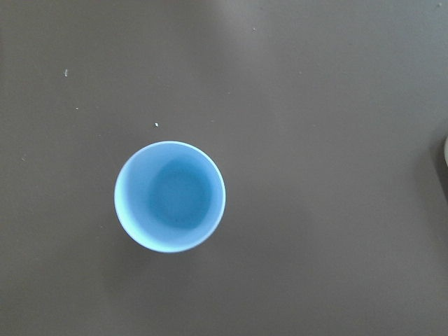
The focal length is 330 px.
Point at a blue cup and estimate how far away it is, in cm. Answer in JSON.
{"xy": [170, 196], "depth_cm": 29.9}
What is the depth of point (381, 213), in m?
0.31
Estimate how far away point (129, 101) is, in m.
0.31
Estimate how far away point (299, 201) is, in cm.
30.6
